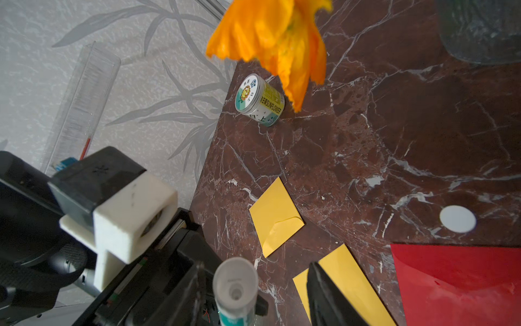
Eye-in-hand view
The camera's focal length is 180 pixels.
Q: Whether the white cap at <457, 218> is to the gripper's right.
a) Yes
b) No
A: a
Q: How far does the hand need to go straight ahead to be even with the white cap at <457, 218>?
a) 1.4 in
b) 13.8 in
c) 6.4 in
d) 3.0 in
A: d
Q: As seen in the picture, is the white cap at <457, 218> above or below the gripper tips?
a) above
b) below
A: a
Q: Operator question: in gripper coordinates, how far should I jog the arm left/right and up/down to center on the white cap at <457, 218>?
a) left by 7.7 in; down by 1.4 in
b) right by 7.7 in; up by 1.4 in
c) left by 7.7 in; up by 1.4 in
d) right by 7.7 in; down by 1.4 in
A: d
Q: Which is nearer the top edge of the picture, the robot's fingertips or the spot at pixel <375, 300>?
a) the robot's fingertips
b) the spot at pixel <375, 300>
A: a
